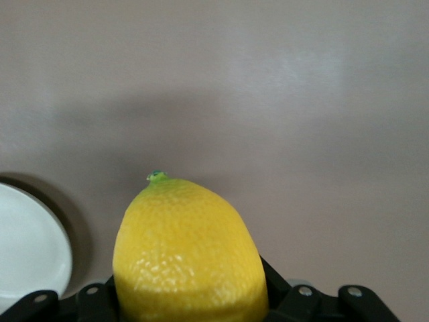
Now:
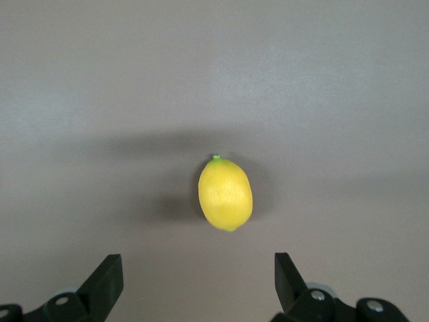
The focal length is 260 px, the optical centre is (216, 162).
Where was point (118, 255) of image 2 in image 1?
on the gripper
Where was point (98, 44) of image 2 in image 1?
[236, 104]
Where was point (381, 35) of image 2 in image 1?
out of view
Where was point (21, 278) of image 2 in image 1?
out of view
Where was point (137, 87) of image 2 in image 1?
[276, 144]
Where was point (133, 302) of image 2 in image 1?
out of view
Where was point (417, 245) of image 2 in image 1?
out of view
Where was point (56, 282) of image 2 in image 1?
out of view
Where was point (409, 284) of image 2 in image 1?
out of view
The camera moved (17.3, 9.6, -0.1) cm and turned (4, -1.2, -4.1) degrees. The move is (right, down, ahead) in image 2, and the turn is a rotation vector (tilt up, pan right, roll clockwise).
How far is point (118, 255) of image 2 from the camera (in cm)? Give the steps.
Same point in image 1: it moves with the camera, so can't triangulate
Depth ≈ 14.6 cm
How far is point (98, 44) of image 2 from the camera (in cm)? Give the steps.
Same point in image 1: (236, 104)
Lens distortion: small
Corrected for the turn = (236, 104) rotated by (-4, 1.2, 4.1) degrees = (245, 124)
Parallax in x = 245 - 98 = 147 px
Pixels from centre = 245 - 216 = 29 px
Depth = (focal length * move right - pixels from centre * move ahead) / parallax = (260 * 17.3 - 29 * (-0.1)) / 147 = (4498 - (-2.9)) / 147 = 4500.9 / 147 = 30.6 cm
